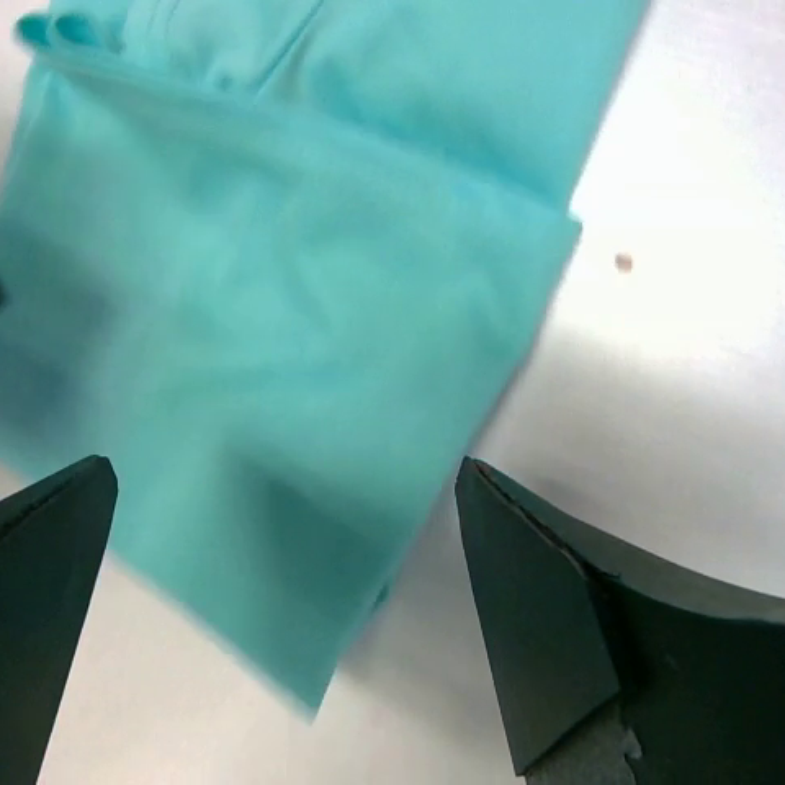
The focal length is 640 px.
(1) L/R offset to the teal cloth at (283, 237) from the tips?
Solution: 0.4 cm to the left
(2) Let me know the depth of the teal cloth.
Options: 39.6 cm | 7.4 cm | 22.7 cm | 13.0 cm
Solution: 22.7 cm
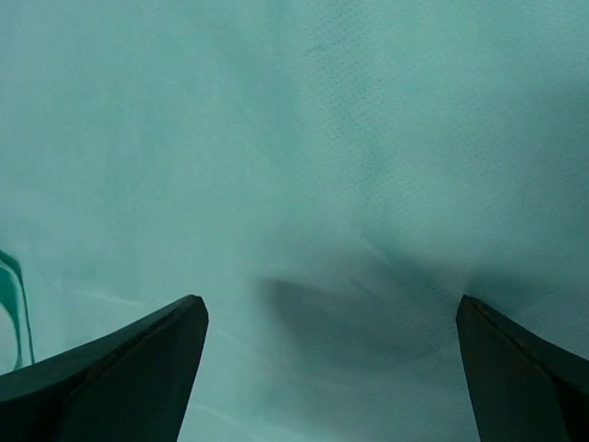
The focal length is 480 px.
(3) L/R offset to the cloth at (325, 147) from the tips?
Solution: 0.2 cm to the left
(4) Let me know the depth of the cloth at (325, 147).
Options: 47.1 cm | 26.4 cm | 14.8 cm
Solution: 14.8 cm
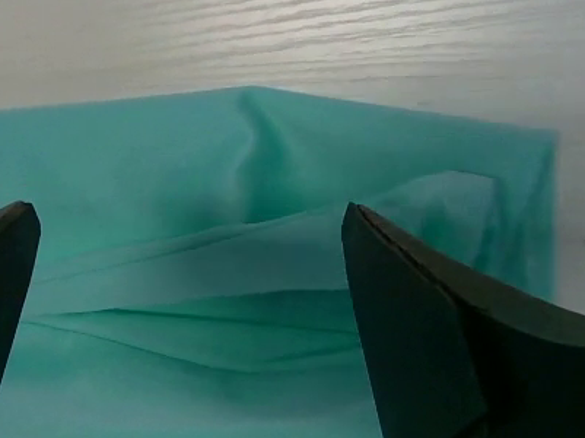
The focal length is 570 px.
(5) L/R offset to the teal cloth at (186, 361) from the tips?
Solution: 0.5 cm to the left
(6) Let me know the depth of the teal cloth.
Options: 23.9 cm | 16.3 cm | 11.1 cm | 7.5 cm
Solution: 23.9 cm
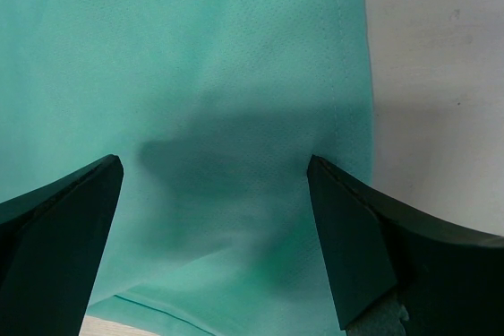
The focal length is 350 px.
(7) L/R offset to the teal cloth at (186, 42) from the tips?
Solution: 1.2 cm to the left
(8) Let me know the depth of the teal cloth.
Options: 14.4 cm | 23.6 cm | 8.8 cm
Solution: 14.4 cm
